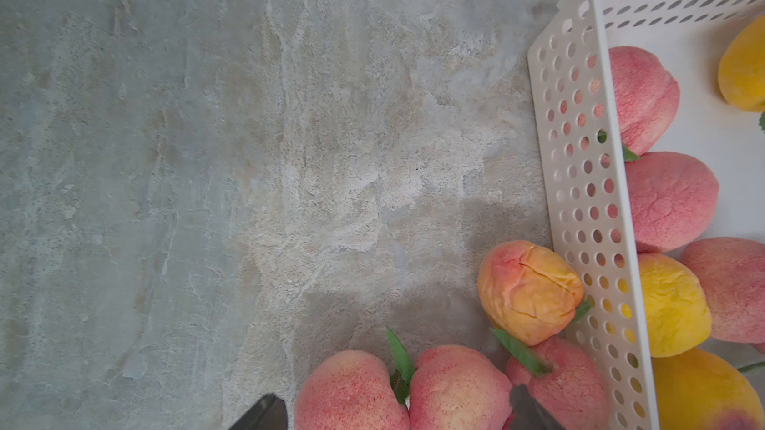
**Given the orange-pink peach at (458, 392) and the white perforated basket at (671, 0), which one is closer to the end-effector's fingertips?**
the orange-pink peach

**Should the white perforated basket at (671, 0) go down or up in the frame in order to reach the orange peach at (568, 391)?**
down

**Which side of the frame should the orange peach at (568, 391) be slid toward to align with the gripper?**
left

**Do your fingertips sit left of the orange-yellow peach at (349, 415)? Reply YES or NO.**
NO

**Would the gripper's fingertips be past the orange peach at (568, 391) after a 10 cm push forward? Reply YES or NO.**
YES

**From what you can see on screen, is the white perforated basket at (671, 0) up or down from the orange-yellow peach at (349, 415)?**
up

